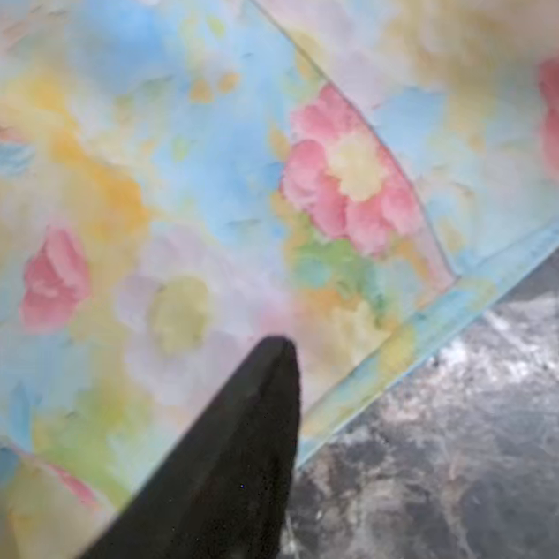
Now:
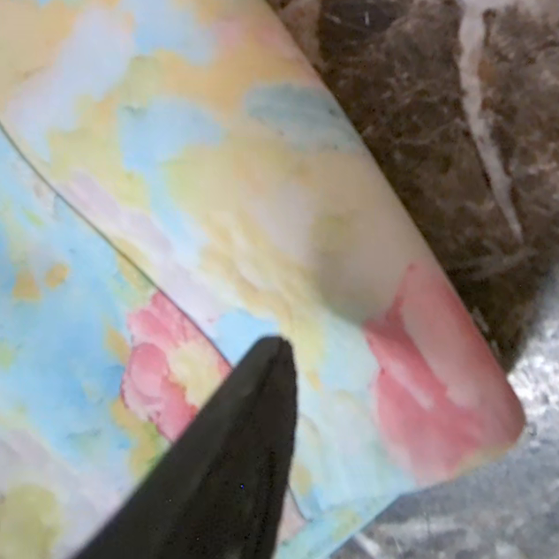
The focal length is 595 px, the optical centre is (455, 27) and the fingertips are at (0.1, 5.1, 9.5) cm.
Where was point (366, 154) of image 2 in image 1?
out of view
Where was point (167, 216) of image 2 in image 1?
out of view
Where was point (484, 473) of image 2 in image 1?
out of view
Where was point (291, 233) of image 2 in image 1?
out of view
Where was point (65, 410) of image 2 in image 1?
[228, 201]
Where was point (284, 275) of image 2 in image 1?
[468, 33]
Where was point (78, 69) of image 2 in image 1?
out of view
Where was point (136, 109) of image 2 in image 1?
out of view
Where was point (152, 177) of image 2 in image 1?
out of view
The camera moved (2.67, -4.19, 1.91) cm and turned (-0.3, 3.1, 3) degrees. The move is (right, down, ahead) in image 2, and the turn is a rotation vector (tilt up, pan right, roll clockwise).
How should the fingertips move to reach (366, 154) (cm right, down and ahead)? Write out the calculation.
In image 1: out of view, so can't triangulate
Estimated depth: about 11.3 cm
Right of the camera: about -1.7 cm
Down from the camera: about 2.2 cm
Offset = (right, down, depth) - fingertips = (-1.7, 2.2, 11.3) - (0.1, 5.1, 9.5) = (-1.8, -2.9, 1.8) cm
Is that point where the fingertips would close? no
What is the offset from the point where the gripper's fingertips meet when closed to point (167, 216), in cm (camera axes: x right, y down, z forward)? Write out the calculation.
In image 1: out of view, so can't triangulate
Estimated depth: about 11.7 cm
Right of the camera: about -5.7 cm
Down from the camera: about 3.5 cm
Offset = (right, down, depth) - fingertips = (-5.7, 3.5, 11.7) - (0.1, 5.1, 9.5) = (-5.8, -1.6, 2.2) cm
Is that point where the fingertips would close? no
